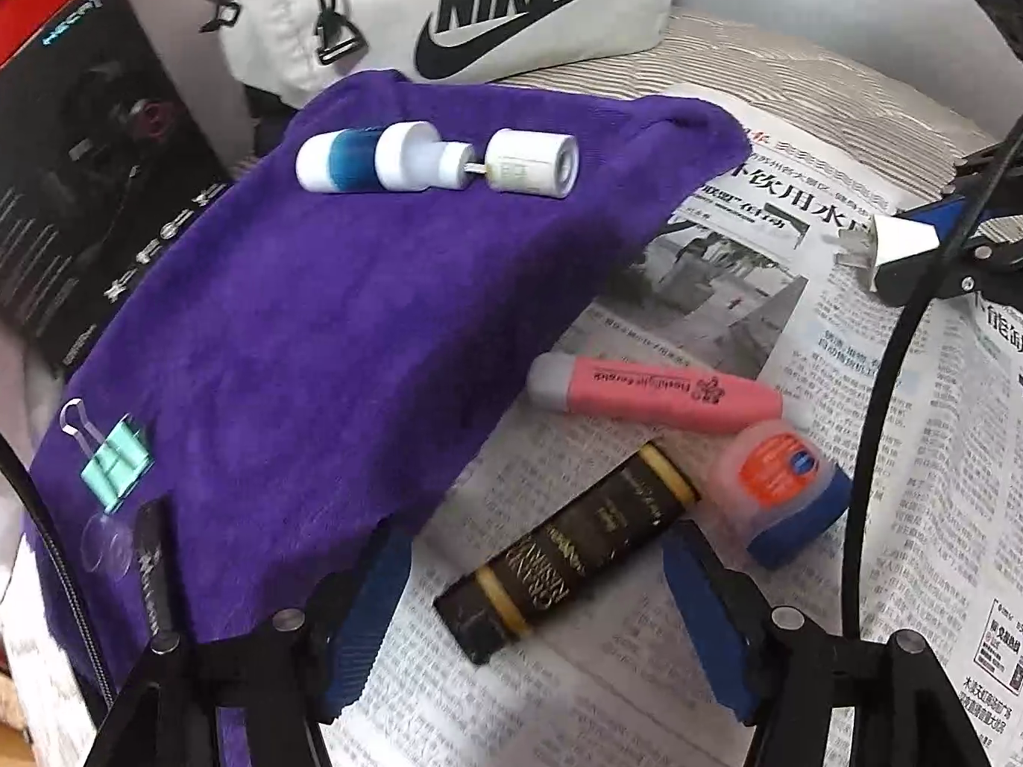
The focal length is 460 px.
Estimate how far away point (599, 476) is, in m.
0.133
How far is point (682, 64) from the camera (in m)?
0.256
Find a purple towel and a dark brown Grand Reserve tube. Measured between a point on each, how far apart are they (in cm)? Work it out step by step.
Purple towel: at (318, 358), depth ≈ 16.5 cm
Dark brown Grand Reserve tube: at (492, 607), depth ≈ 11.1 cm
Offset across the image ≈ 10.3 cm
Depth offset = 16.5 - 11.1 = 5.4 cm
Distance = sqrt(offset across the image^2 + depth offset^2) = sqrt(10.3^2 + 5.4^2) = 11.6 cm
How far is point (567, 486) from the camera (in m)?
0.133
